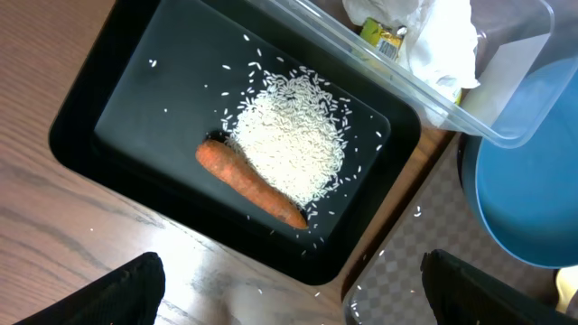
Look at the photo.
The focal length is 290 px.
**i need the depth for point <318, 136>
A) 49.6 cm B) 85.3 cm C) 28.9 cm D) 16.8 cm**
C

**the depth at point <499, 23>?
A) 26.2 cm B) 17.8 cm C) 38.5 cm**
A

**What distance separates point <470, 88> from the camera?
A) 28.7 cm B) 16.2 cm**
A

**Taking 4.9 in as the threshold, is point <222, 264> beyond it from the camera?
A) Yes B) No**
A

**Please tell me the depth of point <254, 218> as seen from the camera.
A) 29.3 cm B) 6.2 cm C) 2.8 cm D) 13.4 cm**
A

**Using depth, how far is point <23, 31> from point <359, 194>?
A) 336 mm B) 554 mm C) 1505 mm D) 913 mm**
A

